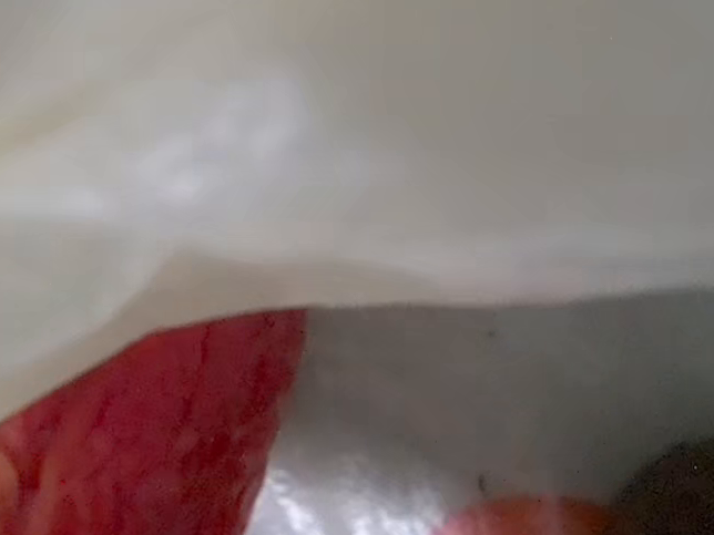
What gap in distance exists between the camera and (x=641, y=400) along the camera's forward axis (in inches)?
5.11

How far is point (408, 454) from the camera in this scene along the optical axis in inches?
5.23

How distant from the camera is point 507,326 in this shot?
12.9 cm

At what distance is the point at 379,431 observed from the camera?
0.435ft

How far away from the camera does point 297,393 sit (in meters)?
0.132

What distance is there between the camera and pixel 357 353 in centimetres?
13.1

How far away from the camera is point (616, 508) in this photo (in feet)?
0.419

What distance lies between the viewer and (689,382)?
129mm

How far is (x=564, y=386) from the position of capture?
0.428 feet
